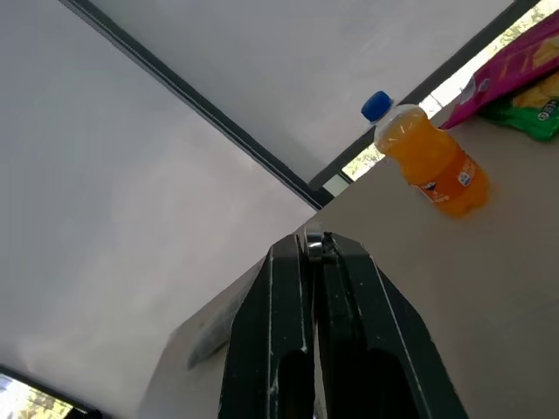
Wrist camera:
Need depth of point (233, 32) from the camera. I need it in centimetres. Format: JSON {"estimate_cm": 68.1}
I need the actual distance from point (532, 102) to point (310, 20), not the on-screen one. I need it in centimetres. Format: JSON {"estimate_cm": 42.6}
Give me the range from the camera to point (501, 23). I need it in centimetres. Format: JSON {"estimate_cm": 57.3}
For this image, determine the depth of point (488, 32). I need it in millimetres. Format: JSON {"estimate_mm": 584}
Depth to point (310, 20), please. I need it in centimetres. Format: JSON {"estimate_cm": 63.5}
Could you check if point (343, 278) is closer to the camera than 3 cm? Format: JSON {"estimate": false}
